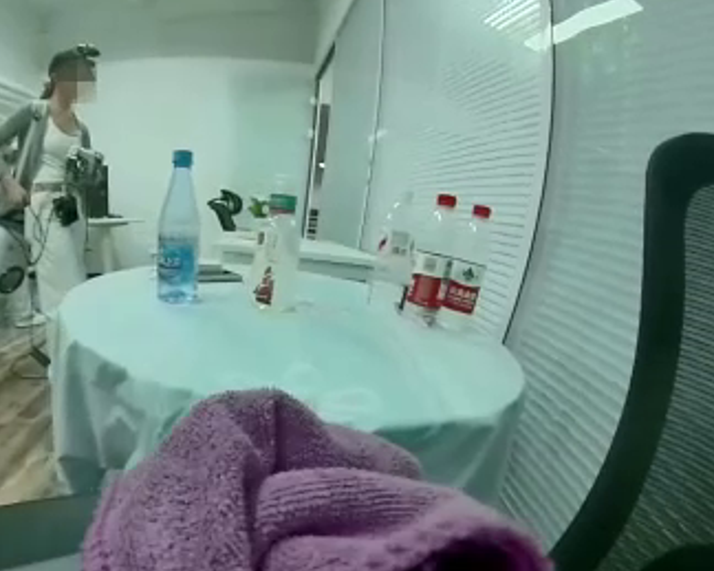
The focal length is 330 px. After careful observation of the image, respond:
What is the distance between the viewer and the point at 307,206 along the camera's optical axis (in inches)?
143.20

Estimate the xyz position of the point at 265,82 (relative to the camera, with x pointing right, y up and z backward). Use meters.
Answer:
(-0.792, 2.171, -3.365)

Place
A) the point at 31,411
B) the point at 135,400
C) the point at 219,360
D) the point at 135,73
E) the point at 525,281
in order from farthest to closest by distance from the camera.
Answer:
the point at 135,73 > the point at 31,411 > the point at 525,281 > the point at 219,360 > the point at 135,400

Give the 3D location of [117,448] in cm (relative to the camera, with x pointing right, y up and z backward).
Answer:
(-24.9, -17.1, -26.3)

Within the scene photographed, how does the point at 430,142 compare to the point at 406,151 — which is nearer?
the point at 430,142

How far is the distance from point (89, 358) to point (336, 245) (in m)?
1.401

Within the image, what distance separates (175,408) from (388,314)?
0.477m

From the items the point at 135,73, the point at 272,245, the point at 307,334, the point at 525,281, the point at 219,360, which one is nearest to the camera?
the point at 219,360

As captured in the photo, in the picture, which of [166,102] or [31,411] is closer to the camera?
[31,411]

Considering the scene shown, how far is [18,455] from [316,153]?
11.526 ft

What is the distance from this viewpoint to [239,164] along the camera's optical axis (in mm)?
3405

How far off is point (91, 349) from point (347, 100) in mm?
2337

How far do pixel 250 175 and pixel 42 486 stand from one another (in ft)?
11.109

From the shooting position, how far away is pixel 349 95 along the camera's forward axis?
7.103ft

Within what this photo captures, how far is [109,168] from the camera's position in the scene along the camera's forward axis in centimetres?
294.7

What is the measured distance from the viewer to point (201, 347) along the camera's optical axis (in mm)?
326

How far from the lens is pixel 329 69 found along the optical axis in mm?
3183

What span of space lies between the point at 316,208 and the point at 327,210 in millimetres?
1135

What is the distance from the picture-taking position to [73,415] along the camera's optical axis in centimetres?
26.4

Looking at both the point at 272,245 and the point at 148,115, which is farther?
the point at 148,115

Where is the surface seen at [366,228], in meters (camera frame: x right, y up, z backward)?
(0.051, 0.276, -1.718)

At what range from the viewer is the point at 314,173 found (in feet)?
11.574

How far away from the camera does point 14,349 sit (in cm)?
131.2
